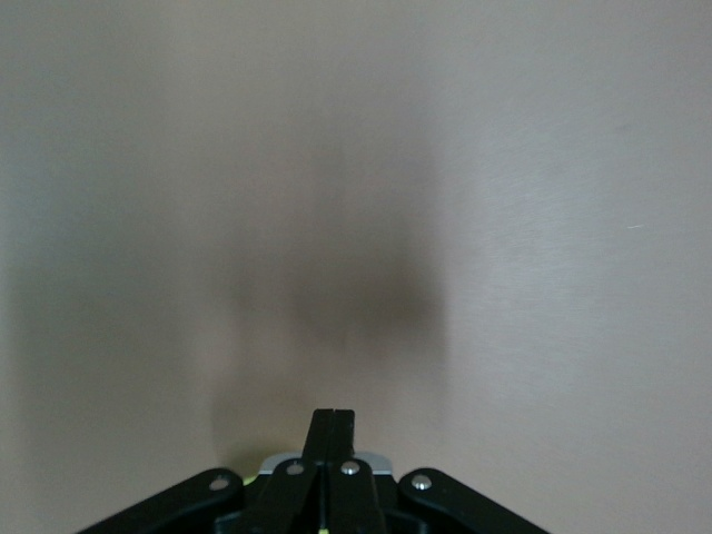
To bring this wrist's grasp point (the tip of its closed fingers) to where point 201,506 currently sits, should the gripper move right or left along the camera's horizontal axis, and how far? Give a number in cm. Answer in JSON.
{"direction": "left", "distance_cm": 2.7}

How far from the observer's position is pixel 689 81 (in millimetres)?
185

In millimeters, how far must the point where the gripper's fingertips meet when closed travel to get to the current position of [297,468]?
49

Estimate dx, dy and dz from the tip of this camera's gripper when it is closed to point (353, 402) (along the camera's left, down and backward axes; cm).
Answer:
(-0.7, 0.7, -6.3)

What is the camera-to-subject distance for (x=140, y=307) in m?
0.24

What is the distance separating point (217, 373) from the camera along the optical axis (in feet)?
0.78

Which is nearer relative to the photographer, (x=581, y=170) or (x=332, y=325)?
(x=581, y=170)

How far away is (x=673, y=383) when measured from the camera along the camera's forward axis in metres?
0.20

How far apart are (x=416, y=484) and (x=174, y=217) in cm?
18.8

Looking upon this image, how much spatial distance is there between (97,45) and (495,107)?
0.687 ft

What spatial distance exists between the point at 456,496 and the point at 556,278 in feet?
0.44

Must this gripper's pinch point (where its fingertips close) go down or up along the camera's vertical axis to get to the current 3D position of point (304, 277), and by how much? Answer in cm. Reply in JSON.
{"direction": "up", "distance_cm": 5.9}

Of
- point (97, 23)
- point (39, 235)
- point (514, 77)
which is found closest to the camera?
point (514, 77)

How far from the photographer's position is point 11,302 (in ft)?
0.84

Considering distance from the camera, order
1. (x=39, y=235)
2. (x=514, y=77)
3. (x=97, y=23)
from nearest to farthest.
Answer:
(x=514, y=77) → (x=97, y=23) → (x=39, y=235)

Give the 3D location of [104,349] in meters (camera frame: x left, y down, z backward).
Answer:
(0.149, 0.045, -0.249)

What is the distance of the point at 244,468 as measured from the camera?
0.24 m

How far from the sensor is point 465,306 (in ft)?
0.70

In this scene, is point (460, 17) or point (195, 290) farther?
point (195, 290)

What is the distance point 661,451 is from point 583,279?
9.1cm

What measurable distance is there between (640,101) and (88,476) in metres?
0.36

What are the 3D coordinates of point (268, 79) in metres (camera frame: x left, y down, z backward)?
(0.046, -0.096, -0.215)

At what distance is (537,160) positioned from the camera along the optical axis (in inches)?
7.84

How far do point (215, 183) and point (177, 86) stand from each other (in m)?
0.05

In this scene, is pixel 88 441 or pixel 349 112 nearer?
pixel 349 112

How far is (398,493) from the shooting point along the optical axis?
10.9 centimetres

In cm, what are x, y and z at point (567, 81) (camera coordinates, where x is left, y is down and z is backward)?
(-9.4, -8.6, -19.3)
